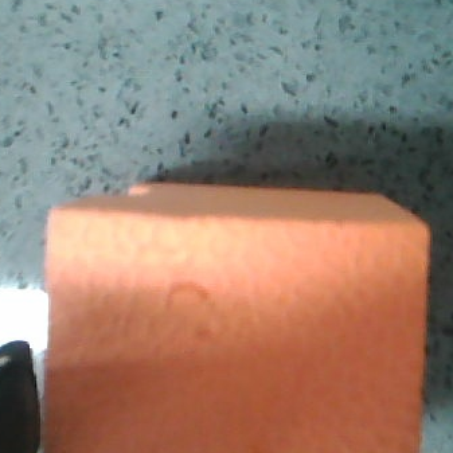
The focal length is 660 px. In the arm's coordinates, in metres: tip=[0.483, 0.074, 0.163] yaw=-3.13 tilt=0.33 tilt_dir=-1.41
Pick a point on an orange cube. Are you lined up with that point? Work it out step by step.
Orange cube: at (234, 386)
Spot straight below the gripper: (272, 385)
Offset right in the picture ≈ -0.005 m
Offset up in the picture ≈ 0.003 m
Picture right, in the arm's axes = (cos(yaw), sin(yaw)) = (cos(-3.13), sin(-3.13)) = (-1.000, -0.012)
Picture up, in the arm's axes = (-sin(yaw), cos(yaw)) = (0.012, -1.000)
Move = offset right · picture right + offset up · picture up = -0.005 · (-1.000, -0.012) + 0.003 · (0.012, -1.000) = (0.005, -0.003) m
Target = tip + move = (0.483, 0.074) + (0.005, -0.003) = (0.488, 0.071) m
Length of the move = √(0.005² + (-0.003)²) = 0.006 m
Lined up (within 0.02 m)? 0.006 < 0.02, so yes
